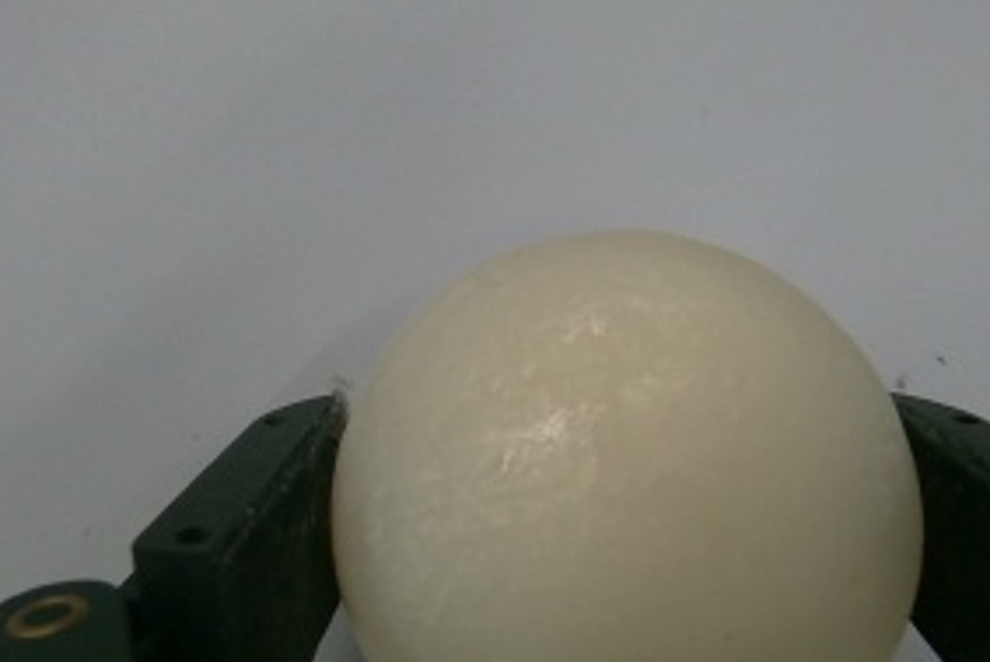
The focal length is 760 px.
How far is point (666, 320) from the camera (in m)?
0.076
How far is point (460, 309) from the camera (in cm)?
8.2
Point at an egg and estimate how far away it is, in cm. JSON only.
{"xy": [627, 513], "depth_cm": 7.0}
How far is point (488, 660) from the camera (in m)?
0.070
